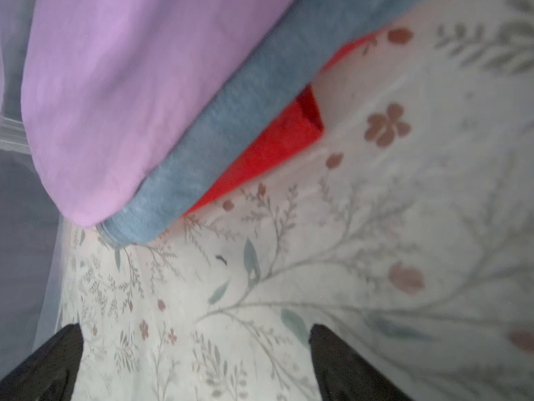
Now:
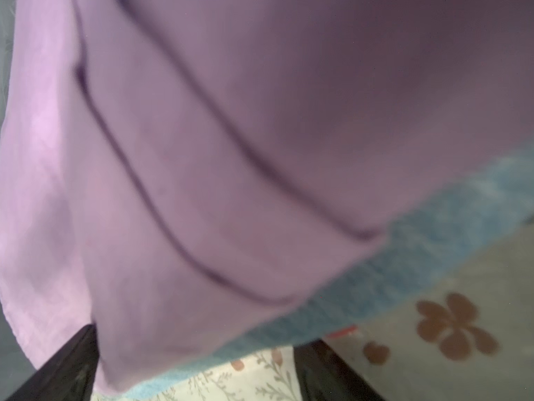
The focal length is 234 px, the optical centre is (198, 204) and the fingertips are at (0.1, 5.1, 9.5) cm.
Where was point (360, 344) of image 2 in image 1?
[324, 159]
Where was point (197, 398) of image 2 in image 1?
[191, 245]
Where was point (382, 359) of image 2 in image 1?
[338, 162]
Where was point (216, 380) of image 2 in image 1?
[209, 225]
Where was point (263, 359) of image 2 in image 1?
[250, 194]
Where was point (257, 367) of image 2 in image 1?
[244, 202]
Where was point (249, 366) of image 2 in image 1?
[238, 204]
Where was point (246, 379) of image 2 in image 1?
[234, 215]
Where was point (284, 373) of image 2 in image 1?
[265, 199]
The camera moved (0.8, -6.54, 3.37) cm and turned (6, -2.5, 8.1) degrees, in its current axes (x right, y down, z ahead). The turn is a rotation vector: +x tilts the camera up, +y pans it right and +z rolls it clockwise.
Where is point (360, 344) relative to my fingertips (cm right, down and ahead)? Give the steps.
Match in image 1: (324, 159)
Lens distortion: small
Without the rotation = (324, 159) rotated by (-6, 2.5, -8.1) degrees = (329, 165)
Disparity in y = 165 - 344 = -179 px
Pixels from centre = 165 - 204 = -39 px
Depth = (focal length * move down - pixels from centre * move ahead) / disparity = (234 * (-6.54) - (-39) * 3.37) / (-179) = (-1530.36 - (-131.43)) / (-179) = -1398.93 / (-179) = 7.8 cm
Right of the camera: about 5.4 cm
Down from the camera: about 4.4 cm
Offset = (right, down, depth) - fingertips = (5.4, 4.4, 7.8) - (0.1, 5.1, 9.5) = (5.3, -0.7, -1.7) cm
Between the fingers? no
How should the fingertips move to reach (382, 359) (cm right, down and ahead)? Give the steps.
Match in image 1: (338, 162)
Lens distortion: small
Without the rotation = (338, 162) rotated by (-6, 2.5, -8.1) degrees = (344, 166)
Disparity in y = 166 - 359 = -193 px
Pixels from centre = 166 - 204 = -38 px
Depth = (focal length * move down - pixels from centre * move ahead) / disparity = (234 * (-6.54) - (-38) * 3.37) / (-193) = (-1530.36 - (-128.06)) / (-193) = -1402.3 / (-193) = 7.3 cm
Right of the camera: about 5.7 cm
Down from the camera: about 4.5 cm
Offset = (right, down, depth) - fingertips = (5.7, 4.5, 7.3) - (0.1, 5.1, 9.5) = (5.6, -0.6, -2.2) cm
Between the fingers? no
